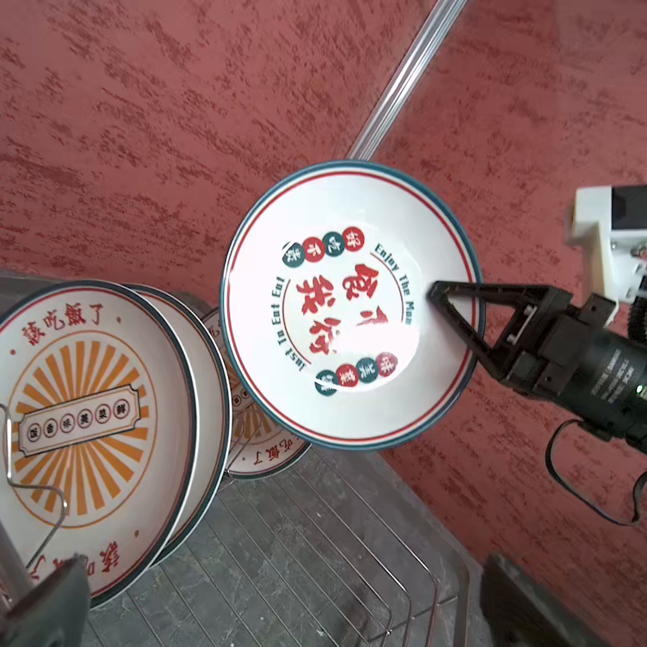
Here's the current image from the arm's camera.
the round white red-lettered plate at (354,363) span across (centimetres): 16
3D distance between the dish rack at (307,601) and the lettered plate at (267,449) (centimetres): 14
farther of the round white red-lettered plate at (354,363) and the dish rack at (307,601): dish rack
